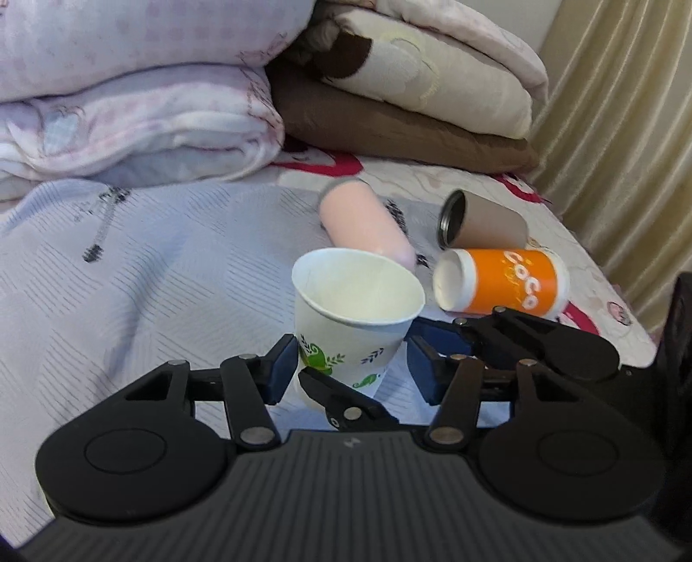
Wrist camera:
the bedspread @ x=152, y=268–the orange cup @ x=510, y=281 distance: 31.1cm
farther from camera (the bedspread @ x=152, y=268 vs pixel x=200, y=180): pixel x=200, y=180
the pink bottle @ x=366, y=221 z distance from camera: 27.7cm
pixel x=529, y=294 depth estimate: 27.4cm
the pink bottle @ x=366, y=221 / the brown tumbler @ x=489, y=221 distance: 15.3cm
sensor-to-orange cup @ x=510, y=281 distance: 27.0cm
